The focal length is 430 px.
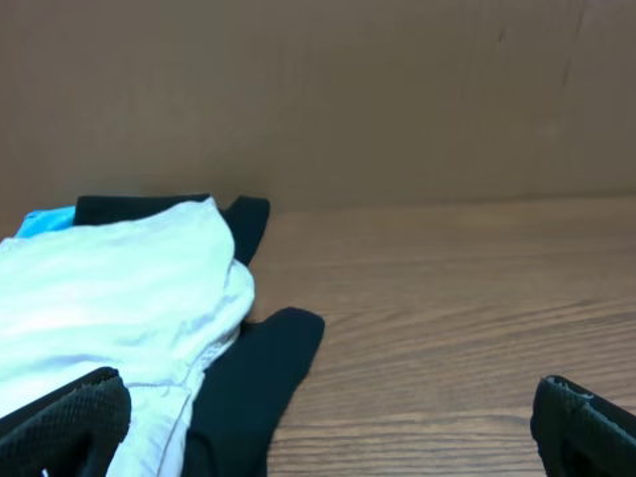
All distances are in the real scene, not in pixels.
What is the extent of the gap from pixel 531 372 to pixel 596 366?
54mm

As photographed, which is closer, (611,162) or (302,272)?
(302,272)

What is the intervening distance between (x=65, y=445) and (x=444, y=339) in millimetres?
329

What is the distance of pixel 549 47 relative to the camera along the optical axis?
0.519 m

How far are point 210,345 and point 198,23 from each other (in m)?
0.366

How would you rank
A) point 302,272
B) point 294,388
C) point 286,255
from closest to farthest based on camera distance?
point 294,388
point 302,272
point 286,255

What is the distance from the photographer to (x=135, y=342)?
30.3cm

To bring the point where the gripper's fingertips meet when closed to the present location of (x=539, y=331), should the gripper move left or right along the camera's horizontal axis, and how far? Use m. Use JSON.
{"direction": "right", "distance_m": 0.192}

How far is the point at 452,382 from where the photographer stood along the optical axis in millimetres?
321

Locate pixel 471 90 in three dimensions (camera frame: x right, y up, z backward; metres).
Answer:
(0.196, 0.189, -0.544)

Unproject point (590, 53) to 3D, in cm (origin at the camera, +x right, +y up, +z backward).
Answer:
(34.4, 23.3, -52.8)

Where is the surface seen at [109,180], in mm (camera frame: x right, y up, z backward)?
(-278, 77, -581)

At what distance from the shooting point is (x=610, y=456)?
0.227 feet

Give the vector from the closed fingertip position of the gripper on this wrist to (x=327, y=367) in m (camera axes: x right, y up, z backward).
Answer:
(0.006, -0.068, -0.244)

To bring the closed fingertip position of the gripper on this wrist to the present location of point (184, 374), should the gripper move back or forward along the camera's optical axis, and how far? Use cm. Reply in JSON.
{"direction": "forward", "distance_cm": 19.2}

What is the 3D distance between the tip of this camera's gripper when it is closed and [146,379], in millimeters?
220

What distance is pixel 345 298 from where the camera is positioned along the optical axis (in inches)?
16.52

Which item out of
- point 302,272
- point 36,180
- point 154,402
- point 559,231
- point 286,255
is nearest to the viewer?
point 154,402

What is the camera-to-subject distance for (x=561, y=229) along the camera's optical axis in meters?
0.537

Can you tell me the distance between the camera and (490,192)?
626 mm

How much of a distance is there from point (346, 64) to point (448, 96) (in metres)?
0.139

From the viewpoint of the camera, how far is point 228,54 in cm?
50.5

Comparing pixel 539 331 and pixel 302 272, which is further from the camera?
pixel 302 272

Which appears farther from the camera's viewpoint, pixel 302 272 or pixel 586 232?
pixel 586 232

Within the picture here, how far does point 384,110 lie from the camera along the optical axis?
21.72 inches

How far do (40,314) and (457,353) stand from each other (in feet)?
1.062

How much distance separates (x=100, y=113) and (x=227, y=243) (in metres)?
0.258
